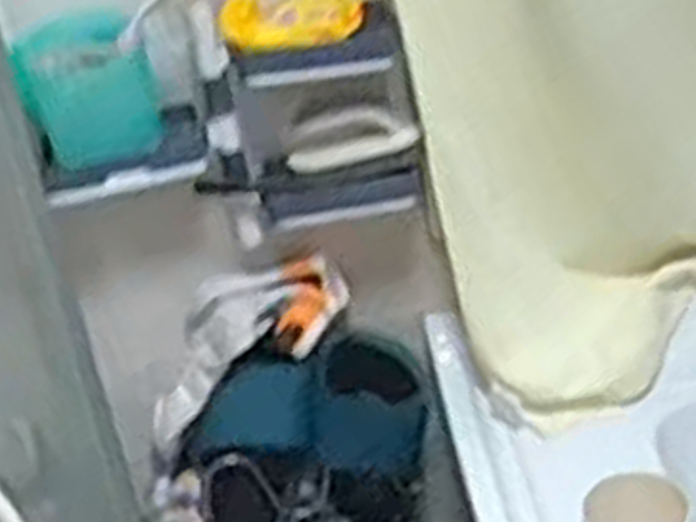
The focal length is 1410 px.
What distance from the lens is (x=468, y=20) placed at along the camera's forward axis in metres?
1.161

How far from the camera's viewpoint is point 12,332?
1259 mm

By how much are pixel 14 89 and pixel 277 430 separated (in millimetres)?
376

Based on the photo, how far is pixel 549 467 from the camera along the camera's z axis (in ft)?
3.922

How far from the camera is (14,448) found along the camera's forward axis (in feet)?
4.326

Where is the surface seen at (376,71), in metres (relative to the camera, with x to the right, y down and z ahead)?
(0.024, -0.156, 1.162)

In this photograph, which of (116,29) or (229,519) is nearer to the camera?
(116,29)

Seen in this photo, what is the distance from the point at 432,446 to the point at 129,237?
13.06 inches

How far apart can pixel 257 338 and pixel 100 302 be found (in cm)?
13.9

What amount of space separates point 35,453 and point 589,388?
1.674ft

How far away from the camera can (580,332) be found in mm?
1292

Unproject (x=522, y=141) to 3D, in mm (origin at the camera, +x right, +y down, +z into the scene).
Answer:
(150, -103, 1205)

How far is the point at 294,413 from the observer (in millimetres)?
1285

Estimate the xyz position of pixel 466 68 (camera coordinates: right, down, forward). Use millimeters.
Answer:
(101, -164, 1188)

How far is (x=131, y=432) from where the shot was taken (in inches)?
51.32

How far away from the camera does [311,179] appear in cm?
119.5

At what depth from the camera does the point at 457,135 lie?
122.7 centimetres

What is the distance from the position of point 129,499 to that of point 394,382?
0.883 ft

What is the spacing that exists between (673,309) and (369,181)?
319mm

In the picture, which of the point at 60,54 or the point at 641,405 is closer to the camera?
the point at 60,54
